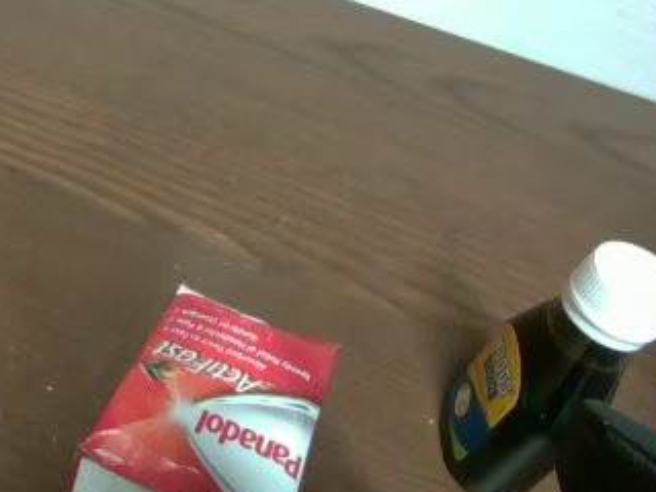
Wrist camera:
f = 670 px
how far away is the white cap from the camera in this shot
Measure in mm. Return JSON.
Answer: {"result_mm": 203}
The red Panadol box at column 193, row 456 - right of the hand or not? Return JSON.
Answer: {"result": false}
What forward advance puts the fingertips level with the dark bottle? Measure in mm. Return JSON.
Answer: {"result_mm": 105}
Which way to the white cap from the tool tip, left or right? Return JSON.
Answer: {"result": "right"}
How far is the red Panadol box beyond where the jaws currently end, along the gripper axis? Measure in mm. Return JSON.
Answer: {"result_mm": 87}
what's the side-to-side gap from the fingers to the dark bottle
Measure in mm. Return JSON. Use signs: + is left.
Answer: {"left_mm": -109}
